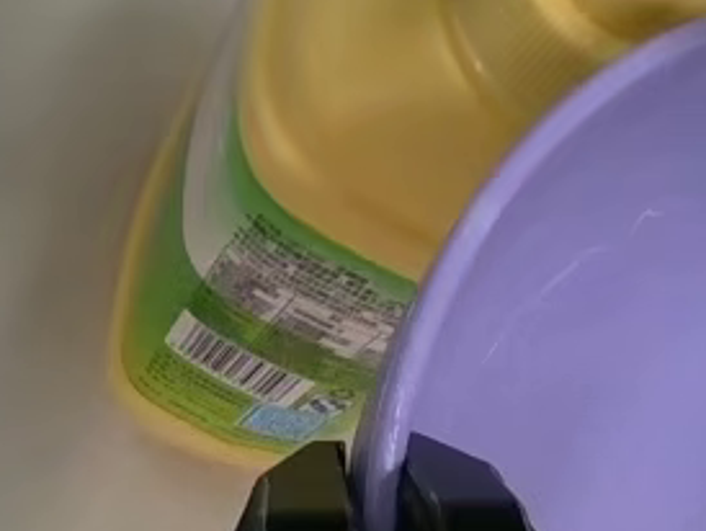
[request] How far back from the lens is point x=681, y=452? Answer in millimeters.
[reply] 135
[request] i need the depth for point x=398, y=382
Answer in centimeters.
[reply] 8.2
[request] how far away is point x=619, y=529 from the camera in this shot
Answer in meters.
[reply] 0.131
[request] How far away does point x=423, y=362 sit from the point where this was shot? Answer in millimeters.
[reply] 84
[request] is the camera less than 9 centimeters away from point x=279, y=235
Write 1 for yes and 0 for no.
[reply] 0
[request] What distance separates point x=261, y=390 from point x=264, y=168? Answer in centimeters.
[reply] 6.0
